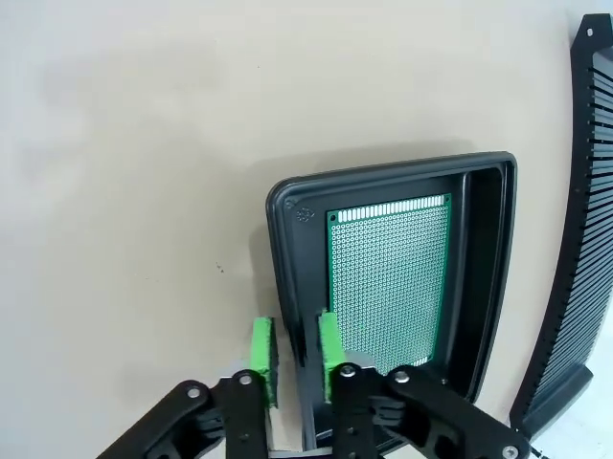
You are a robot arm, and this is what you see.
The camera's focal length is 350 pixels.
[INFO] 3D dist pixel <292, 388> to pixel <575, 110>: 0.314 metres
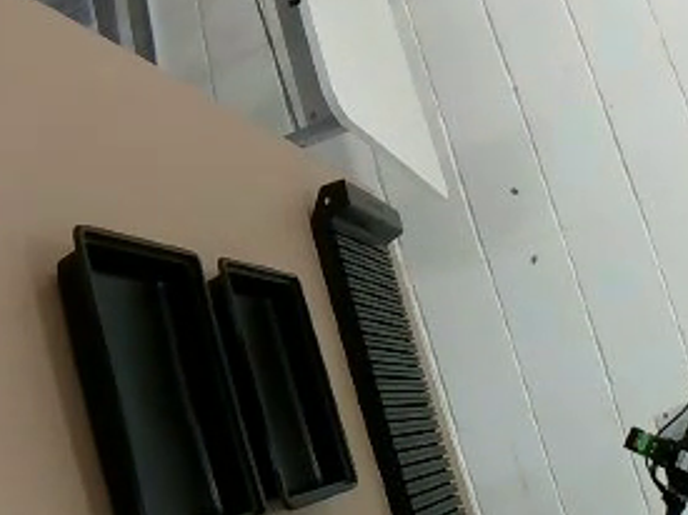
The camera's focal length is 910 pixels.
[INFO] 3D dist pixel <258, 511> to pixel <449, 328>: 1.620 metres
